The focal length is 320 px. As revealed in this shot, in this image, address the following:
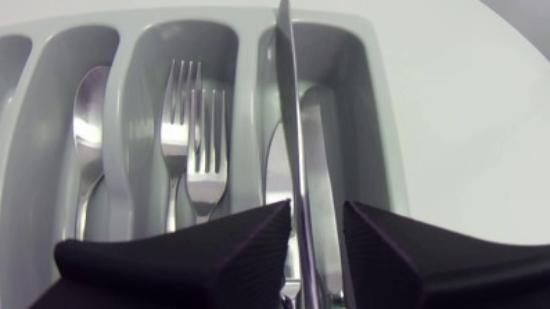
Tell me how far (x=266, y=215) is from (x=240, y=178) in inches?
2.47

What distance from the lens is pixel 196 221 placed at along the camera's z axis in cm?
16.5

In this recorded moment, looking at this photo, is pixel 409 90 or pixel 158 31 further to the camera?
pixel 409 90

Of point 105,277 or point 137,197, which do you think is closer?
point 105,277

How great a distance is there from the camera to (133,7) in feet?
0.743

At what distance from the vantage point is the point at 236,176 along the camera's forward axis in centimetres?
14.3

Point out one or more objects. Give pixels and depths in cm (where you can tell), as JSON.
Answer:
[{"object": "spoon", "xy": [89, 128], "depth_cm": 16.8}, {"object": "table knife", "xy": [283, 99]}]

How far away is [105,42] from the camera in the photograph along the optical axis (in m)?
0.154

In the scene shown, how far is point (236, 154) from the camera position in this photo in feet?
0.461

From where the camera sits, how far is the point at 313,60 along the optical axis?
0.577ft

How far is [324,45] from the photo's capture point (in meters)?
0.164

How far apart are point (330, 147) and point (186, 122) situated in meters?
0.085

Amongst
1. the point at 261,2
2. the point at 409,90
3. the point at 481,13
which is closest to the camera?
the point at 409,90

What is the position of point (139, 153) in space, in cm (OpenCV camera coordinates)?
(-7.2, 0.1, 15.7)

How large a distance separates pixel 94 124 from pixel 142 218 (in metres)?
0.065

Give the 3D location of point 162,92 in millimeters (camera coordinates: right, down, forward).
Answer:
(-69, -36, 181)

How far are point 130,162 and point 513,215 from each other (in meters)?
0.251

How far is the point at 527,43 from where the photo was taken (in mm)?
254
